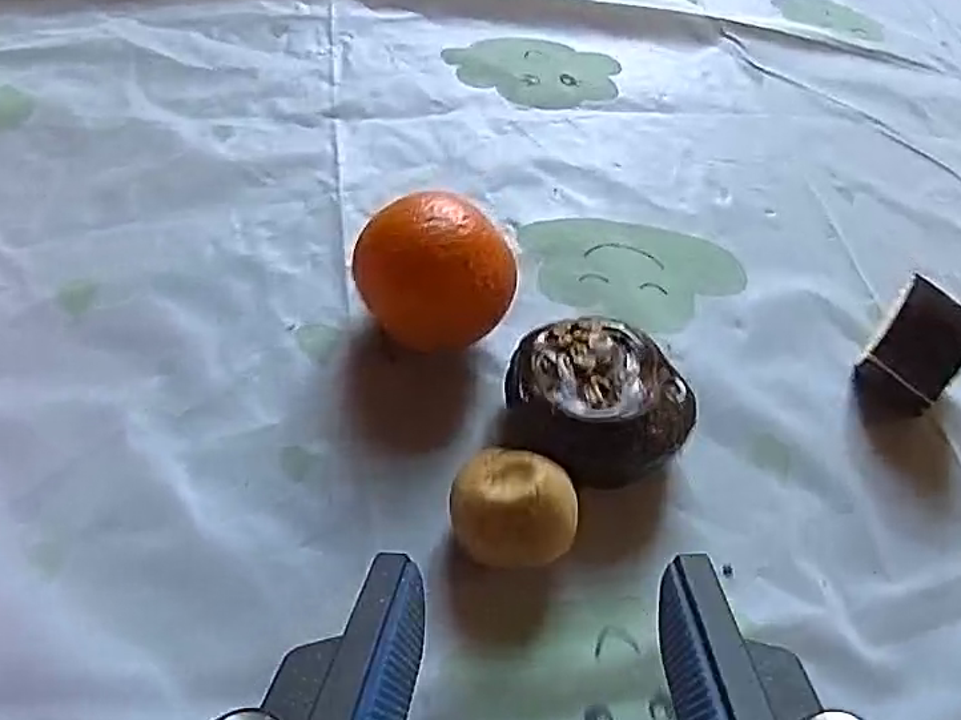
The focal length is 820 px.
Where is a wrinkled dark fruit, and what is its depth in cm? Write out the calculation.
Position in the image: (602, 399)
Opposite edges: (513, 355), (680, 447)
Size in the image = √((680 − 513)² + (447 − 355)²) = 191 px
Actual size ≈ 4.3 cm
Distance = focal length × actual size ÷ size in the image = 820 × 4.3 ÷ 191 = 18.5 cm
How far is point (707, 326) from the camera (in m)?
0.229
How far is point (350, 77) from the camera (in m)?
0.259
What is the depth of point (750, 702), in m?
0.082
